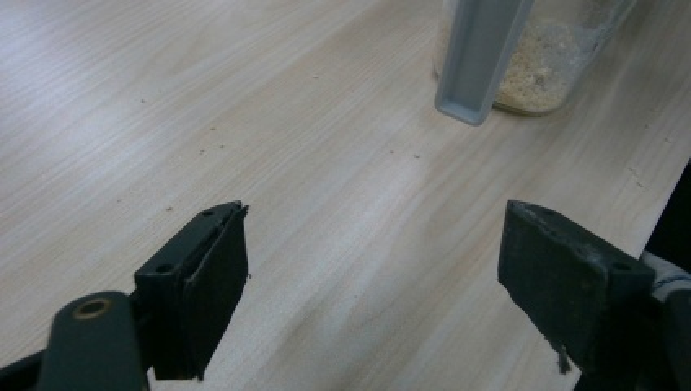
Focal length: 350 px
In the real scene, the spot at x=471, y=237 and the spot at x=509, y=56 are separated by 68 mm, point to point.
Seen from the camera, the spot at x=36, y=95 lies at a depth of 201 mm.
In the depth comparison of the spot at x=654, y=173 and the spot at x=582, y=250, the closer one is the spot at x=582, y=250.
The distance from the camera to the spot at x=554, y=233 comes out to 75 mm.
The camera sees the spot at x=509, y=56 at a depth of 120 mm.
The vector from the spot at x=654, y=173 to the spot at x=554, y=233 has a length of 122 mm.
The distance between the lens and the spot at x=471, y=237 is 141 mm.
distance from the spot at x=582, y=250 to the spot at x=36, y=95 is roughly 268 mm
